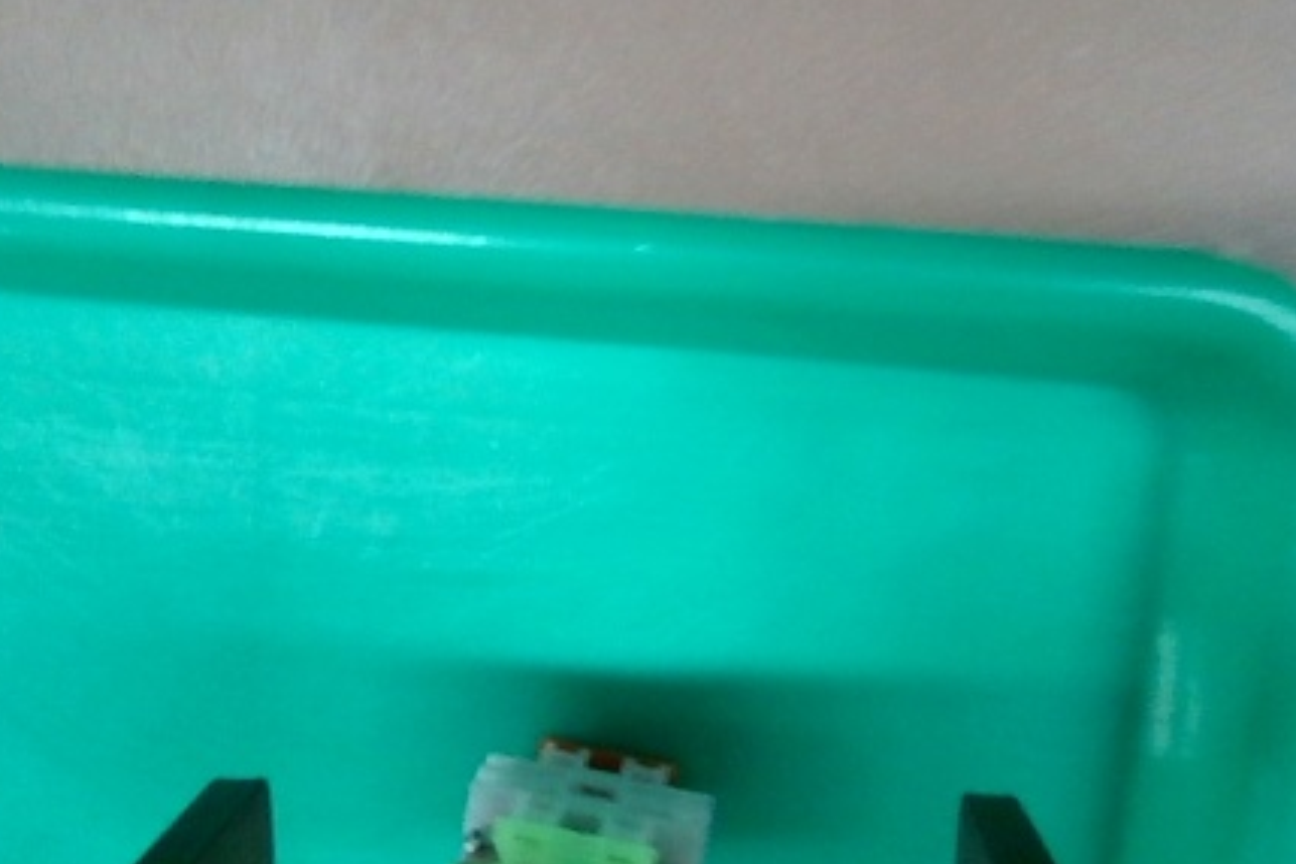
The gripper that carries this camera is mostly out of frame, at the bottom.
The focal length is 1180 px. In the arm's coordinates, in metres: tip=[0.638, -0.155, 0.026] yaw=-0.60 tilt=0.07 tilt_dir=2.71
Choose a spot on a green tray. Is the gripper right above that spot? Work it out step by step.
Green tray: pixel (131, 487)
Spot straight below the gripper: (619, 847)
Gap right in the picture ≈ -0.084 m
Gap up in the picture ≈ 0.049 m
Picture right, in the arm's axes = (cos(yaw), sin(yaw)) = (cos(-0.60), sin(-0.60)) = (0.825, -0.565)
Picture up, in the arm's axes = (-sin(yaw), cos(yaw)) = (0.565, 0.825)
Move = gap right · picture right + gap up · picture up = -0.084 · (0.825, -0.565) + 0.049 · (0.565, 0.825) = (-0.042, 0.088) m
Target = tip + move = (0.638, -0.155) + (-0.042, 0.088) = (0.596, -0.067) m
Distance to move = √((-0.042)² + 0.088²) = 0.098 m
Lined up (within 0.02 m)? 0.098 ≥ 0.02, so no
